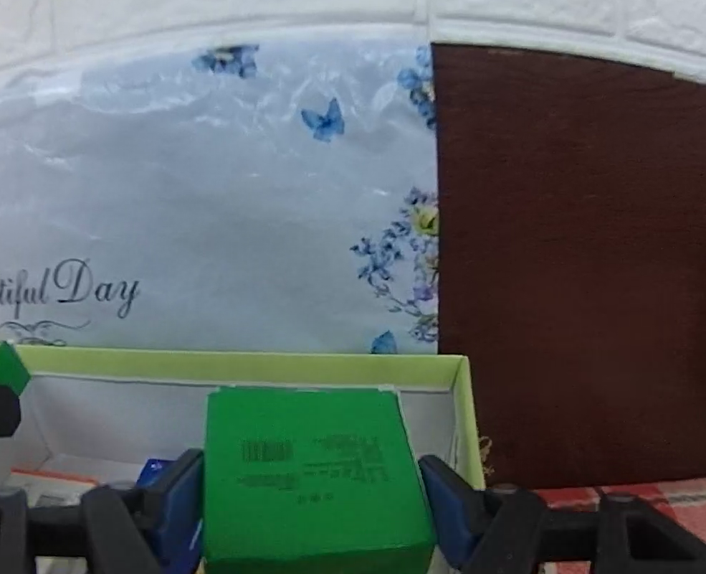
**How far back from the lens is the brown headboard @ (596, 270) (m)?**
0.249 metres.

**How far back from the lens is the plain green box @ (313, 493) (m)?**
0.121 metres.

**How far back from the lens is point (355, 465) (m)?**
0.129 metres.

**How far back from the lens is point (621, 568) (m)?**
0.061 metres.

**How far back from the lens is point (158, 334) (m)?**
0.277 metres.

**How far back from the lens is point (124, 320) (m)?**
0.275 metres.

